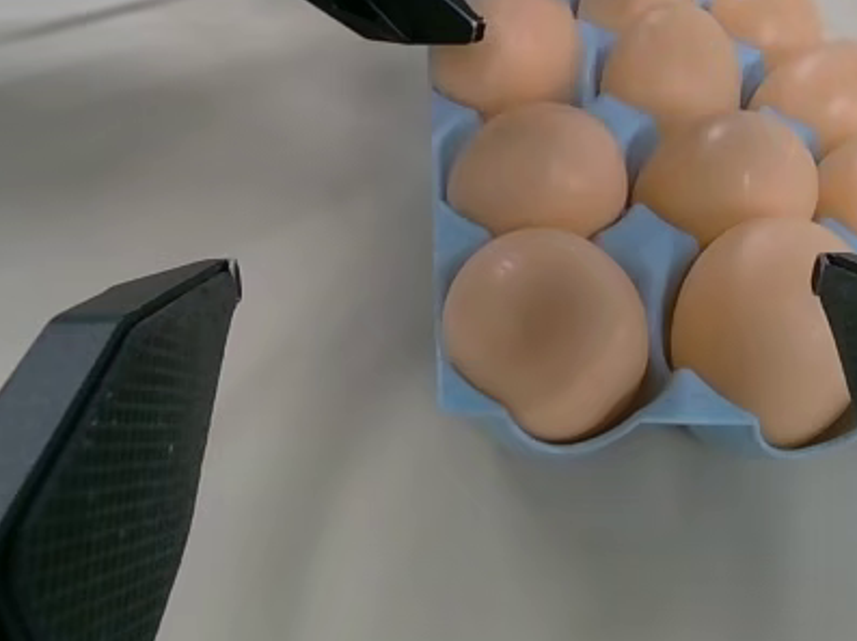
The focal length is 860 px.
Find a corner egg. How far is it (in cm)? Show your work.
Position in the image: (547, 331)
Edge pixels: (472, 259), (633, 403)
Apparent size = √((633 - 472)² + (403 - 259)²) = 216 px
Actual size ≈ 4.2 cm
Distance from the camera = focal length · actual size / apparent size = 860 · 4.2 / 216 = 16.7 cm
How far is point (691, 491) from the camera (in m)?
0.179
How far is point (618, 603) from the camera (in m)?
0.157
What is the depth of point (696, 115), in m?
0.239
